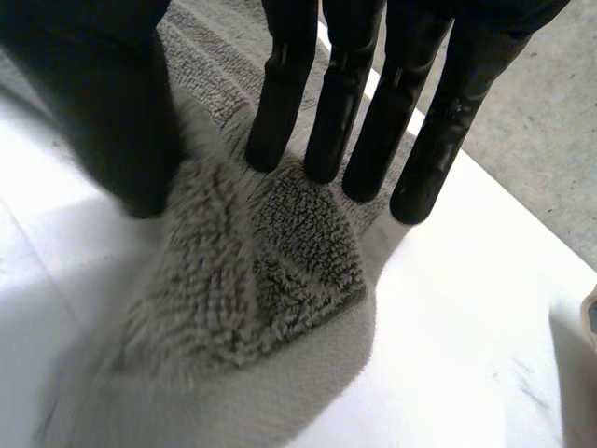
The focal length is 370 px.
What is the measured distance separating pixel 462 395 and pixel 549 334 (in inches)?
5.19

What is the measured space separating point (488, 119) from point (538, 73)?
0.077 meters

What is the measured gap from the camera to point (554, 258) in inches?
15.49

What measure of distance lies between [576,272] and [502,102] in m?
0.235

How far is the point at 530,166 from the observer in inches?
19.22

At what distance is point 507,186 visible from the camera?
1.668 ft

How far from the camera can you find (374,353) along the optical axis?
0.469ft

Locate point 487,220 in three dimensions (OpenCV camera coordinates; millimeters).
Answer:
(181, 0, 344)

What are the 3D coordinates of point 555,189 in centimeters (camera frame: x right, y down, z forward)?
(34.2, -4.2, 47.8)

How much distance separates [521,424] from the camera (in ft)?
0.532

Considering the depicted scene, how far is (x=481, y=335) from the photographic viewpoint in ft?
0.636

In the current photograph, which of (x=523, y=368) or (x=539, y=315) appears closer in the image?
(x=523, y=368)

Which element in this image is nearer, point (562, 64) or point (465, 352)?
point (465, 352)

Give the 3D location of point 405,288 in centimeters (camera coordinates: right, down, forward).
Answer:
(5.5, 3.4, 18.5)

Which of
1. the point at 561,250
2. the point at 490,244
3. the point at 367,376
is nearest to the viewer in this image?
the point at 367,376

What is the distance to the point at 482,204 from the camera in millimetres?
375

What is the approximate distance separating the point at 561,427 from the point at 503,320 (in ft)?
0.193

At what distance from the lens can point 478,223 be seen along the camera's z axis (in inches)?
12.65

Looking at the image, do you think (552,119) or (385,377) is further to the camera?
(552,119)

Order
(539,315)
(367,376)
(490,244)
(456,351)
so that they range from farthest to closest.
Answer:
(490,244) > (539,315) > (456,351) > (367,376)

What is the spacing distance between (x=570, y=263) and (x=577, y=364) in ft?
0.778

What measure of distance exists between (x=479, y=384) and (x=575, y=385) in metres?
0.093

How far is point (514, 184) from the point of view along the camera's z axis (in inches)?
19.81
